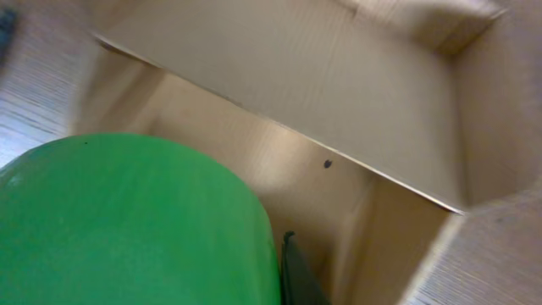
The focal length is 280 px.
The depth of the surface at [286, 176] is 23.3 cm.
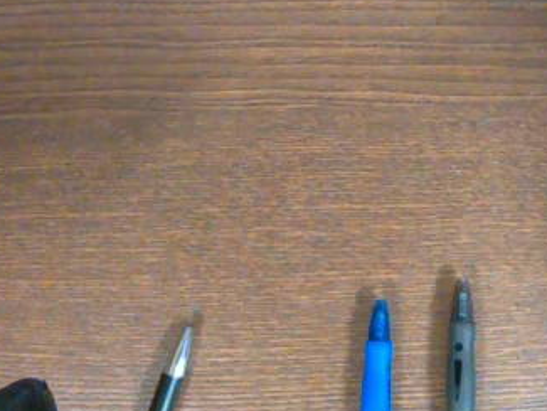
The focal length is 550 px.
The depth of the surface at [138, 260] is 24.0 cm.
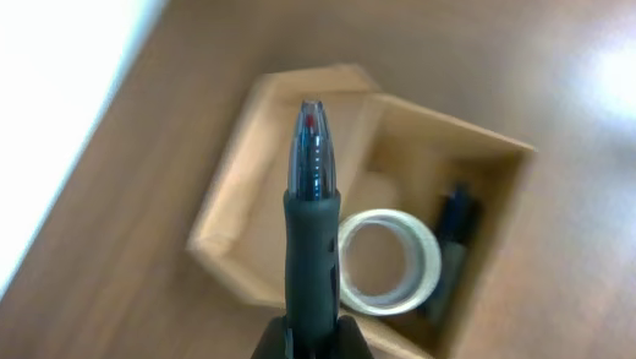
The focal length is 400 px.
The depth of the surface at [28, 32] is 37.1 cm.
